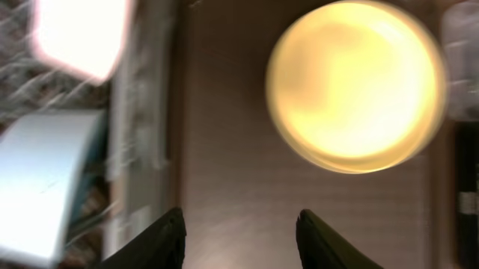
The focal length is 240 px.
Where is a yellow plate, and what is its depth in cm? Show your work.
Location: (356, 74)
Opposite edges: (266, 87), (445, 87)
Size in pixels = 445 - 266 = 179 px
Physical size ≈ 19.1 cm
Distance = focal length · physical size / size in pixels = 240 · 19.1 / 179 = 25.6 cm
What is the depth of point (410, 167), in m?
0.271
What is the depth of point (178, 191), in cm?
26.2
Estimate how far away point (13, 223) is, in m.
0.138
